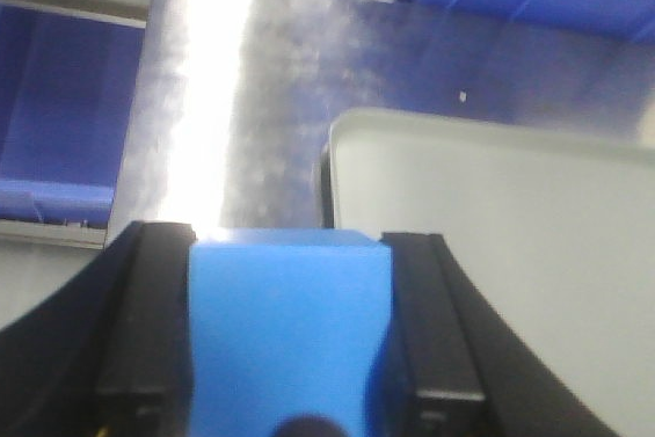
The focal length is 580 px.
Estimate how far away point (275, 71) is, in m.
0.431
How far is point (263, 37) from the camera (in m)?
0.447
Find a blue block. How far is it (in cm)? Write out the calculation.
Pixel: (290, 346)
Edges: (289, 419), (291, 230)
Apparent size = √((291 − 289)² + (419 − 230)²) = 189 px
True size ≈ 3.2 cm
Distance = focal length × true size ÷ apparent size = 580 × 3.2 ÷ 189 = 9.8 cm
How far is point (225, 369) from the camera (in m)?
0.093
